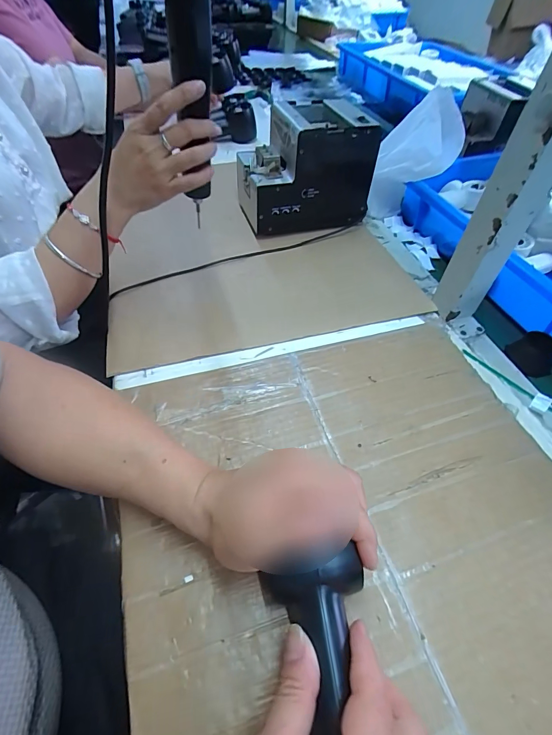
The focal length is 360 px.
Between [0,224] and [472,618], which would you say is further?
[0,224]

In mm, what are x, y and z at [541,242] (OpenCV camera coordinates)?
(408, -192, 555)

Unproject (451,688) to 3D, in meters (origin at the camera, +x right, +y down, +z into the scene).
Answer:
(0.116, 0.212, 0.238)

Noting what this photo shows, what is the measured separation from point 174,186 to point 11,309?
21.0cm

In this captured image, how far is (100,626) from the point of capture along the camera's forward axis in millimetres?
351

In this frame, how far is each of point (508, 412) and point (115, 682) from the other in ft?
1.498

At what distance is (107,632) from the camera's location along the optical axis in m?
0.348

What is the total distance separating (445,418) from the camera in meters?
0.367

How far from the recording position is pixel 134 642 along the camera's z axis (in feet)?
0.817

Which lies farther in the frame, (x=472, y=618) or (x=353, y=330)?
(x=353, y=330)

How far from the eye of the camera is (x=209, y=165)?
396 millimetres

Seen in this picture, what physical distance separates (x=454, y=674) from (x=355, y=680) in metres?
0.094

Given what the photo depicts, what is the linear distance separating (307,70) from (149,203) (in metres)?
1.433

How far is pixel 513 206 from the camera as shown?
346 mm

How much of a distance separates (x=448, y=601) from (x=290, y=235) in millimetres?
513

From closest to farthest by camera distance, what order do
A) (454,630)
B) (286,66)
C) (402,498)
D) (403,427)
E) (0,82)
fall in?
(454,630)
(402,498)
(403,427)
(0,82)
(286,66)

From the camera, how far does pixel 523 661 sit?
0.810 ft

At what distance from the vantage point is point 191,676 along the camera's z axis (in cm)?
23.8

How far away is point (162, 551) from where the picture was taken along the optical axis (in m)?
0.286

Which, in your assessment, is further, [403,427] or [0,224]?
[0,224]

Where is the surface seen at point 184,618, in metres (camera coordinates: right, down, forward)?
(-0.066, 0.180, 0.259)

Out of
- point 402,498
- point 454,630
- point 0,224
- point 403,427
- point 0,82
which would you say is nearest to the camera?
point 454,630

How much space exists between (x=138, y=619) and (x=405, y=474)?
243 mm
